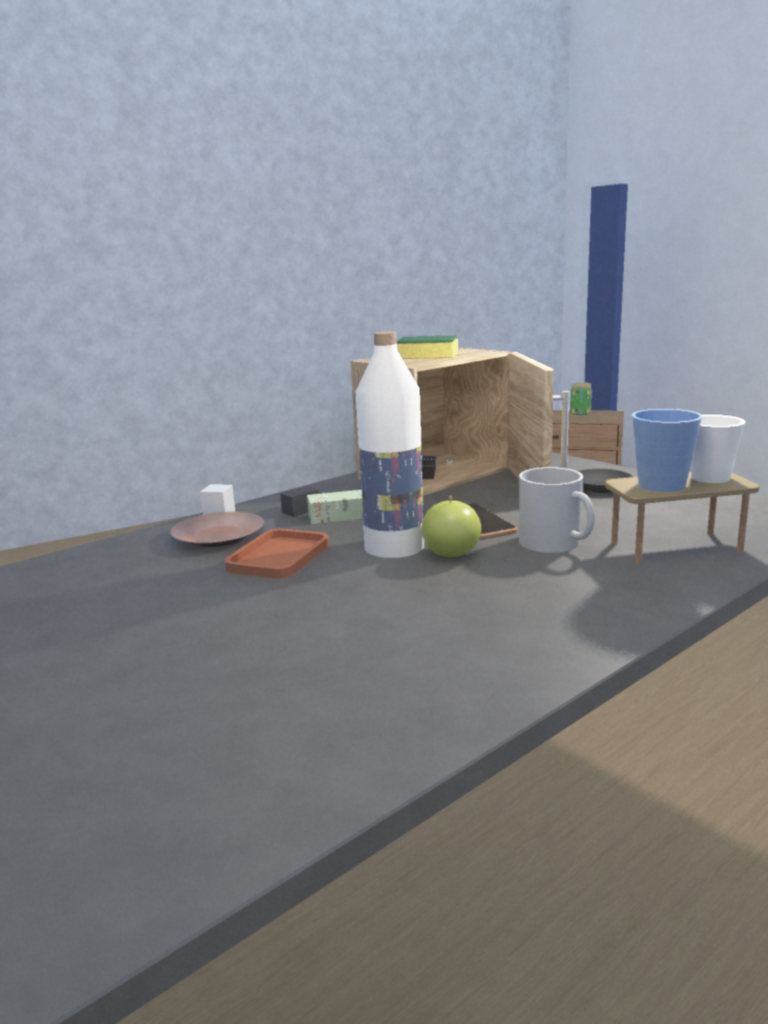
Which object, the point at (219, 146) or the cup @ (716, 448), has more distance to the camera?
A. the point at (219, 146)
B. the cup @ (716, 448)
A
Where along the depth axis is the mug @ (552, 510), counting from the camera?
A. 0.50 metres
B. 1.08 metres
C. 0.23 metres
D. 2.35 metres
B
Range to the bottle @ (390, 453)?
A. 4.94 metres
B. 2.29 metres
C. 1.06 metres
C
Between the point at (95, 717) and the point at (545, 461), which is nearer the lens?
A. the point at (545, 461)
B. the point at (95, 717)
B
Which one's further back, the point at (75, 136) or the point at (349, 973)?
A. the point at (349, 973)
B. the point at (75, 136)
B
